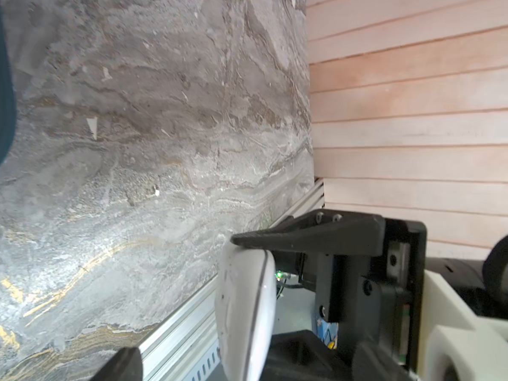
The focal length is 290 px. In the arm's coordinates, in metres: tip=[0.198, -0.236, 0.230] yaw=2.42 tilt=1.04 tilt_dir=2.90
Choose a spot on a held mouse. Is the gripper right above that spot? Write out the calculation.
Held mouse: pixel (243, 307)
Where the gripper would land: (6, 256)
Gap right in the picture: about 0.028 m
Gap up in the picture: about 0.000 m
Picture right, in the arm's axes = (cos(yaw), sin(yaw)) = (cos(2.42), sin(2.42)) = (-0.751, 0.661)
Picture up, in the arm's axes = (-sin(yaw), cos(yaw)) = (-0.661, -0.751)
Move = gap right * picture right + gap up * picture up = 0.028 * (-0.751, 0.661) + 0.000 * (-0.661, -0.751) = (-0.021, 0.019) m
Target = tip + move = (0.198, -0.236) + (-0.021, 0.019) = (0.177, -0.217) m
Distance to move = sqrt((-0.021)^2 + 0.019^2) = 0.028 m
Lined up (within 0.02 m)? 0.028 >= 0.02, so no
